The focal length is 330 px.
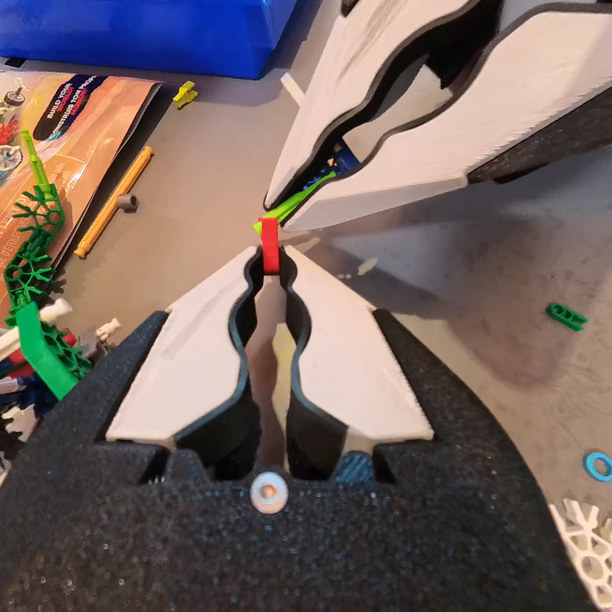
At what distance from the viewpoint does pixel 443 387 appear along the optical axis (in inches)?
3.05

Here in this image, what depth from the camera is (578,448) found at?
14.6 centimetres

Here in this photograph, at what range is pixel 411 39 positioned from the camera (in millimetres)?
91

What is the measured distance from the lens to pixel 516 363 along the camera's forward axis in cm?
15.7

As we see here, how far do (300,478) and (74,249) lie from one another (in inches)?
7.16

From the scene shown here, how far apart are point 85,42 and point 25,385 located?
0.867 feet

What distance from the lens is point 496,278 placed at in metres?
0.17

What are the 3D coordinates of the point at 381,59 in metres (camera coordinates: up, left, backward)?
(0.073, -0.022, -0.094)

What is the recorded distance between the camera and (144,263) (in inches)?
7.20

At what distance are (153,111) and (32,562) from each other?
0.875 ft

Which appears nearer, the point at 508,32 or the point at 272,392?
the point at 508,32

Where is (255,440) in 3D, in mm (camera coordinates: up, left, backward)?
(-59, 24, -150)

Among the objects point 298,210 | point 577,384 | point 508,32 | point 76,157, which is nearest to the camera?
point 508,32

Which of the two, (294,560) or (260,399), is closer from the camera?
(294,560)

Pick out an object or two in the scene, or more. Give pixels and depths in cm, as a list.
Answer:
- small grey sleeve (128, 203): 18.9 cm
- grey table (206, 162): 20.6 cm
- yellow-green clip (185, 93): 21.9 cm
- white snowflake connector (601, 565): 12.8 cm
- small green connector (566, 316): 16.2 cm

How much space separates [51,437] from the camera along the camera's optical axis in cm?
6.0

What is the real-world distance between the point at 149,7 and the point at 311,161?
193 millimetres

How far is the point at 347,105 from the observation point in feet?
0.33
